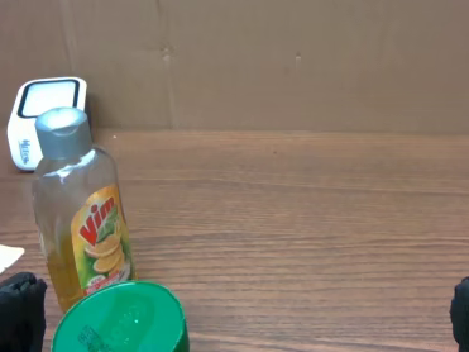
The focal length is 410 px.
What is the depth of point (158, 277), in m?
0.355
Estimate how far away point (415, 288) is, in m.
0.342
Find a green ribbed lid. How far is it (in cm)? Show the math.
Position in the image: (121, 332)
Edge pixels: (57, 328), (186, 328)
Size in the image = 186 - 57 = 129 px
True size ≈ 6.6 cm
Distance = focal length × true size / size in the image = 410 × 6.6 / 129 = 21.0 cm
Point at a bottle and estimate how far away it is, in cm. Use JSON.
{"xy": [76, 191], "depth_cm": 26.2}
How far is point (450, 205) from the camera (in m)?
0.449
